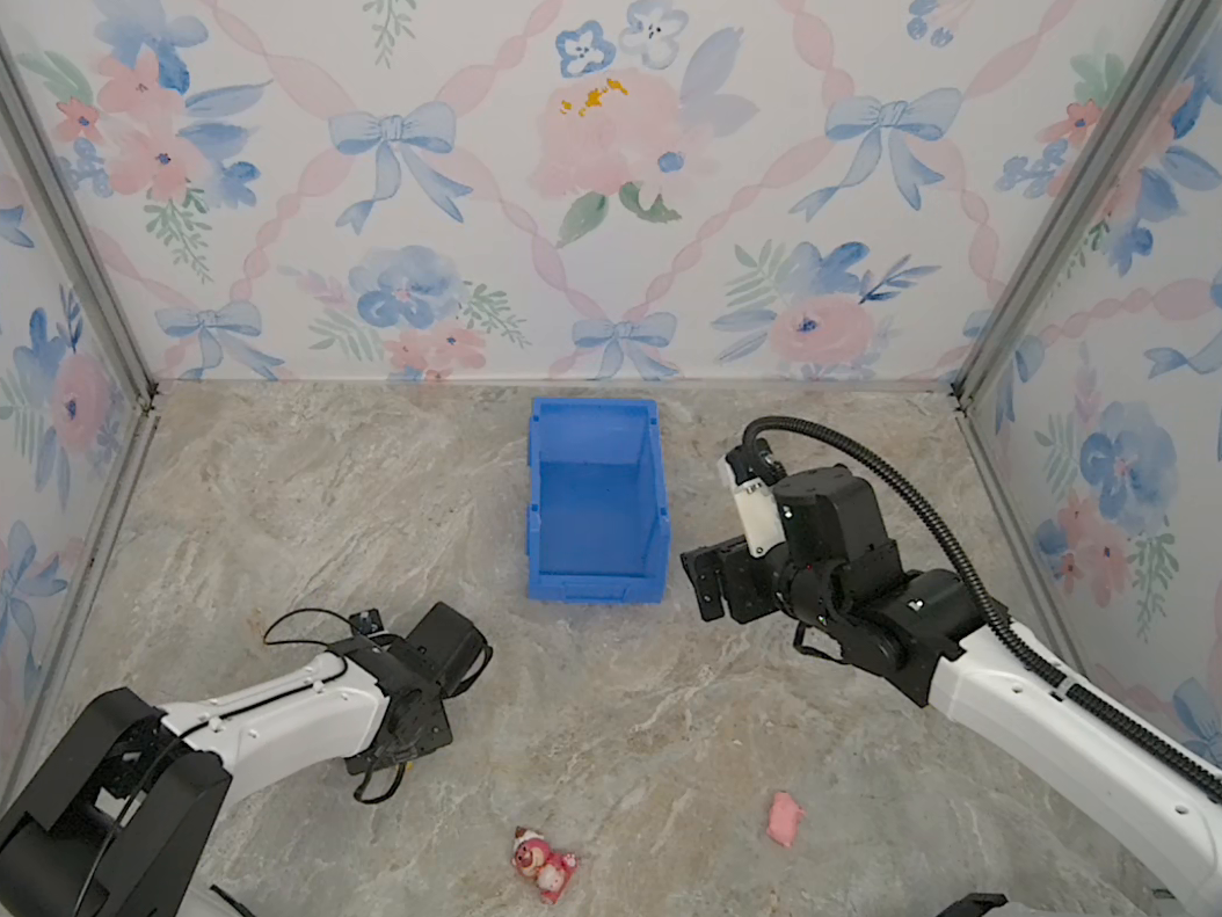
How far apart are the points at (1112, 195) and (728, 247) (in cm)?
42.2
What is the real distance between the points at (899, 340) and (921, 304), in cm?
6.1
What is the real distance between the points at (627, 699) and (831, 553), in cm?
38.5
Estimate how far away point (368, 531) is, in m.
1.076
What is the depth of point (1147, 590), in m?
0.927
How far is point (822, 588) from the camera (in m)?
0.637
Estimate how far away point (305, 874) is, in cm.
82.3
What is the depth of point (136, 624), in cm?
98.9
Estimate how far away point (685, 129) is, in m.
0.971
